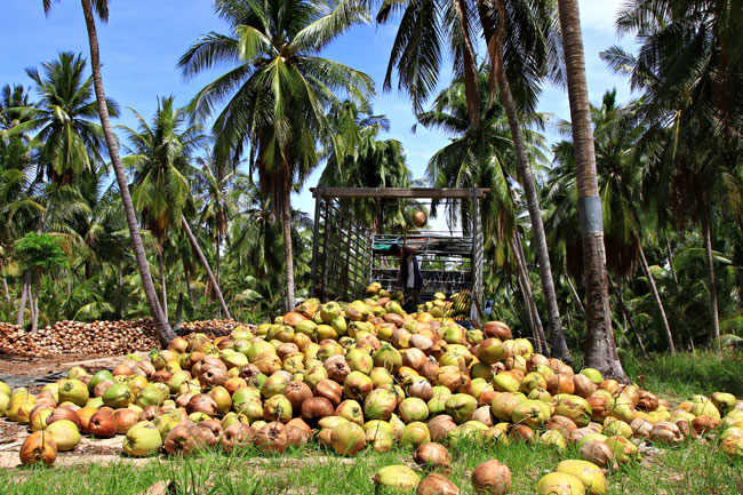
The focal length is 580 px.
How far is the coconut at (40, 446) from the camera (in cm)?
346.9
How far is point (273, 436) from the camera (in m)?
3.691
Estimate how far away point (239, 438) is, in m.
3.699
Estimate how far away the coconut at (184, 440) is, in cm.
360.2
